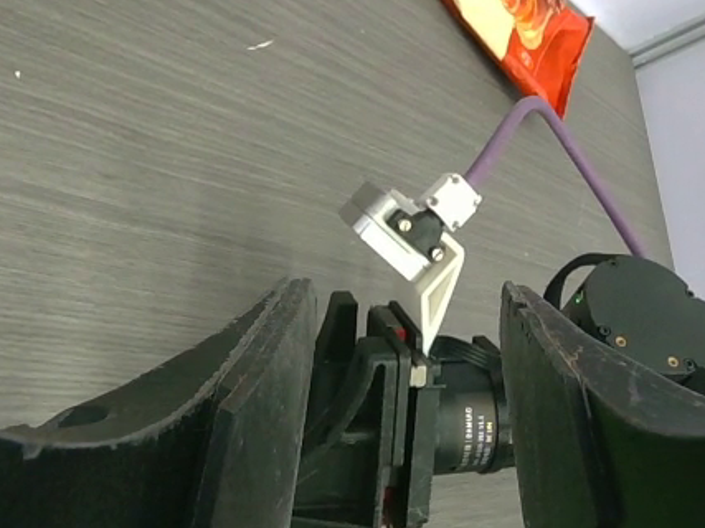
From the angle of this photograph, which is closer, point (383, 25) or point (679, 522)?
point (679, 522)

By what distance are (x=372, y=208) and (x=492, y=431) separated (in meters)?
0.11

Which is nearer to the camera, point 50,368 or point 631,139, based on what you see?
point 50,368

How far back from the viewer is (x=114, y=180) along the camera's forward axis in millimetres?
340

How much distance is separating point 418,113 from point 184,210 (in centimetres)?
23.6

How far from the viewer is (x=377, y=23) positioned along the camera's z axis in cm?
51.6

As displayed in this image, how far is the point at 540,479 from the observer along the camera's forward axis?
0.10 metres

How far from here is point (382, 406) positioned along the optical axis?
0.846 feet

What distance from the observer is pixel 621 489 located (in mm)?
63

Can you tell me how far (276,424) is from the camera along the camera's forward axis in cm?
11.3

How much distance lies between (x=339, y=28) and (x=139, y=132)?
0.20m

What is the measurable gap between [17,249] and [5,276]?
1.3 centimetres

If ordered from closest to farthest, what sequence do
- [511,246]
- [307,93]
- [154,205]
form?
[154,205] → [307,93] → [511,246]

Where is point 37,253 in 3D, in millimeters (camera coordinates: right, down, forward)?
(-141, -6, 308)

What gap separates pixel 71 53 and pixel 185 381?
11.94 inches

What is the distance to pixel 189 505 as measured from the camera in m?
0.07

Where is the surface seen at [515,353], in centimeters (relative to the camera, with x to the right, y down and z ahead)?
(3.2, 1.7, 12.5)

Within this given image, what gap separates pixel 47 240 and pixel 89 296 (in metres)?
0.03

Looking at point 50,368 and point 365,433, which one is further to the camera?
point 50,368

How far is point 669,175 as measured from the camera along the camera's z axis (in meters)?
0.91

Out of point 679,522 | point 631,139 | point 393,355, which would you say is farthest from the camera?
point 631,139

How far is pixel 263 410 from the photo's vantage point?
102 millimetres

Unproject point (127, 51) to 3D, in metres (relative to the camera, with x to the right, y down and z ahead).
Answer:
(-0.122, -0.117, 0.361)
